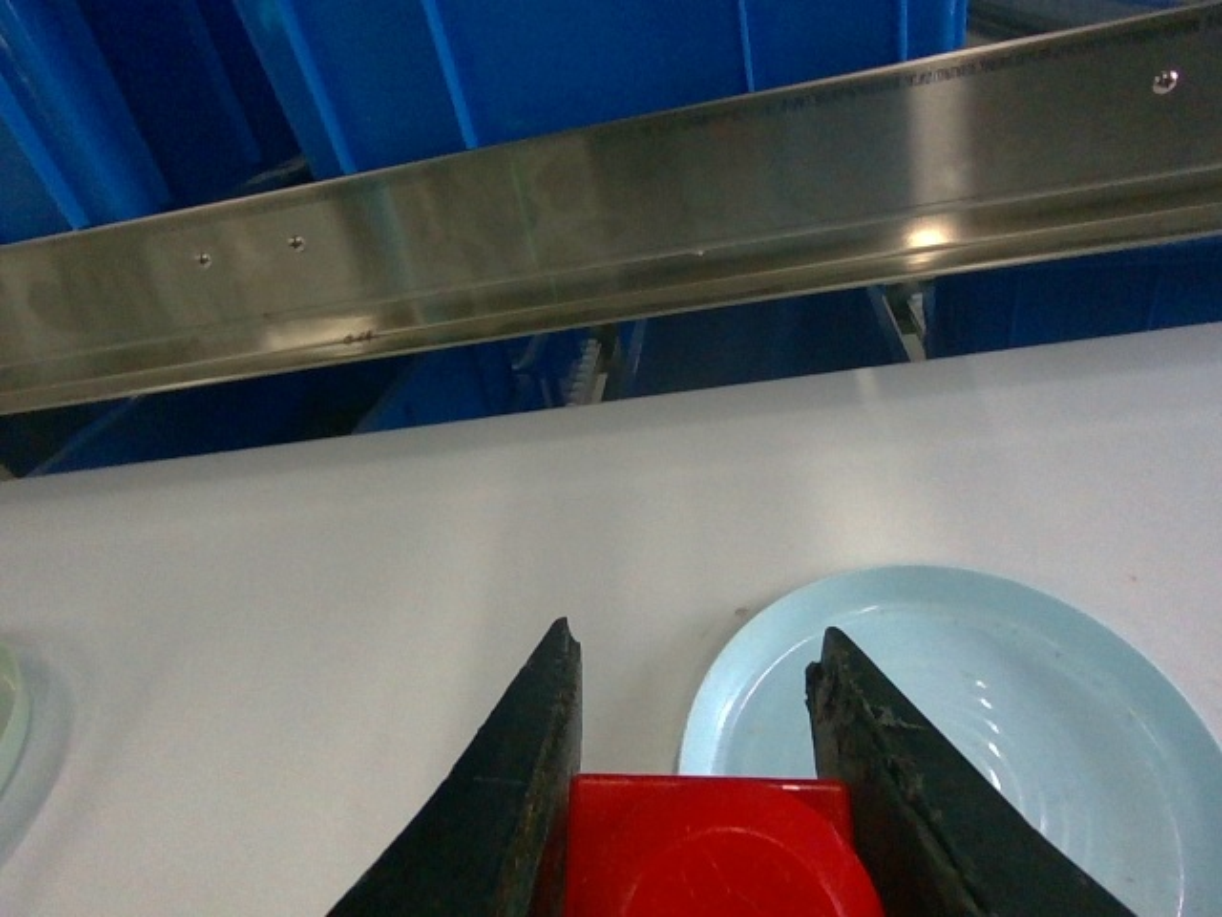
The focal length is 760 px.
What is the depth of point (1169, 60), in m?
0.311
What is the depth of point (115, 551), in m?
0.491
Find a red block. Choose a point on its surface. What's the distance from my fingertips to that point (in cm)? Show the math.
Where the fingertips would meet: pixel (694, 645), depth ≈ 10.1 cm
Red block: pixel (697, 849), depth ≈ 6.8 cm
Ahead = object depth - fingertip depth = 6.8 - 10.1 = -3.3 cm
Right of the fingertips ≈ -0.3 cm
Down from the fingertips ≈ 1.1 cm
Straight-line distance = sqrt(ahead^2 + right^2 + down^2) = sqrt((-3.3)^2 + (-0.3)^2 + 1.1^2) = 3.5 cm
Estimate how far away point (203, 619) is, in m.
0.427
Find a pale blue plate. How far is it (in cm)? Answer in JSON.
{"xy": [1030, 705], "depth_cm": 29.1}
